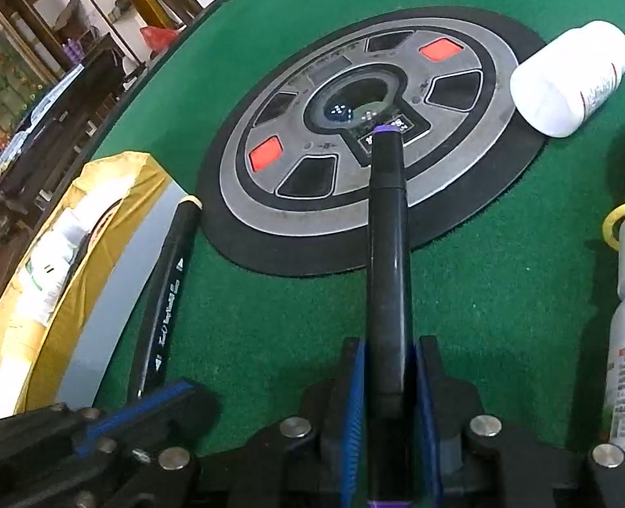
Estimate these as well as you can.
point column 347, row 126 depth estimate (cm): 22
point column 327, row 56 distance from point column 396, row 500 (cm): 29
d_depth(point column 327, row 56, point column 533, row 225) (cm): 15
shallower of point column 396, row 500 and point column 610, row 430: point column 610, row 430
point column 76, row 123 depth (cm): 153
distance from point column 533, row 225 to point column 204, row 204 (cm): 19
